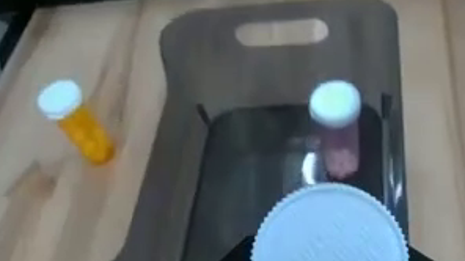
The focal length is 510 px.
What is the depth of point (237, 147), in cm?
35.1
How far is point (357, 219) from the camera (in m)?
0.088
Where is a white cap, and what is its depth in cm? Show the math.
Location: (336, 96)
Edge pixels: (310, 104), (360, 104)
Size in pixels = 360 - 310 = 50 px
Physical size ≈ 2.7 cm
Distance = focal length · physical size / size in pixels = 510 · 2.7 / 50 = 27.5 cm
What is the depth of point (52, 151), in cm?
38.1
